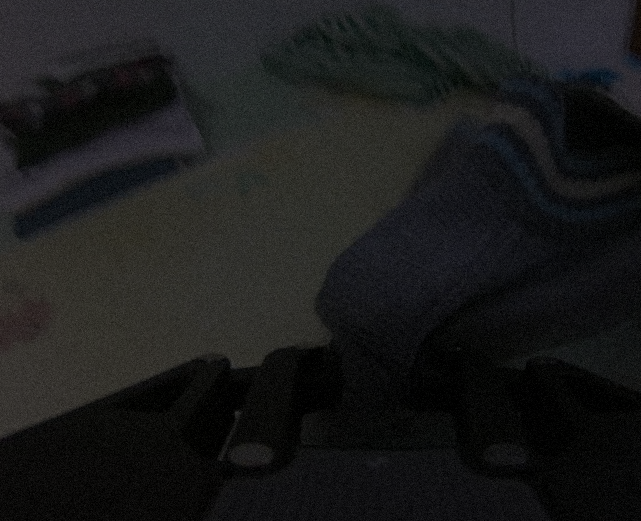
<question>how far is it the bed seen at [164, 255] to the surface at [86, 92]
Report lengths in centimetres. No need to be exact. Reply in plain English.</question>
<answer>The distance separating the bed seen at [164, 255] and the surface at [86, 92] is roughly 18 centimeters.</answer>
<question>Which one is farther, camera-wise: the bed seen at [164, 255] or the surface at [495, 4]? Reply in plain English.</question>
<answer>Comparing the surface at [495, 4] and the bed seen at [164, 255], the more distant object is the surface at [495, 4].</answer>
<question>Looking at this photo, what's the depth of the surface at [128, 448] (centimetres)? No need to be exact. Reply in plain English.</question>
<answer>The photo places the surface at [128, 448] at a depth of 6 centimeters.</answer>
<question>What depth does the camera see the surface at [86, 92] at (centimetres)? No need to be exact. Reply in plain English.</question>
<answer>Relative to the camera, the surface at [86, 92] sits at a depth of 36 centimeters.</answer>
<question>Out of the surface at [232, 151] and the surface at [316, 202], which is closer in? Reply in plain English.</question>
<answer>The nearer to the camera, of the surface at [232, 151] and the surface at [316, 202], is the surface at [316, 202].</answer>
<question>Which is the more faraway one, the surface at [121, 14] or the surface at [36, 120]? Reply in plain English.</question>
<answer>Of the surface at [121, 14] and the surface at [36, 120], the more distant from the viewpoint is the surface at [121, 14].</answer>
